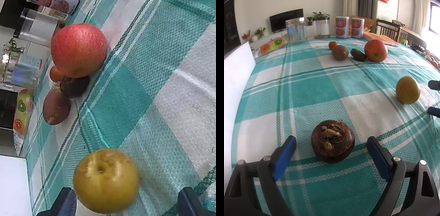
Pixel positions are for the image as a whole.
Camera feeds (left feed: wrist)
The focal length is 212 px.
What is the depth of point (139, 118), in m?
0.173
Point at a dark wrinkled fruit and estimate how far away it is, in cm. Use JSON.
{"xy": [74, 86], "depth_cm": 26.6}
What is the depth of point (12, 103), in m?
3.002
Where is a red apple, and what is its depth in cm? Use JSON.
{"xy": [78, 48], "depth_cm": 20.7}
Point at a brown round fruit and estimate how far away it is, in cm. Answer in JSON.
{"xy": [56, 107], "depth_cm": 28.5}
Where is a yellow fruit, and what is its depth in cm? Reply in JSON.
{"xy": [105, 180], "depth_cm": 14.0}
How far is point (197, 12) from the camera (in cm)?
13.6
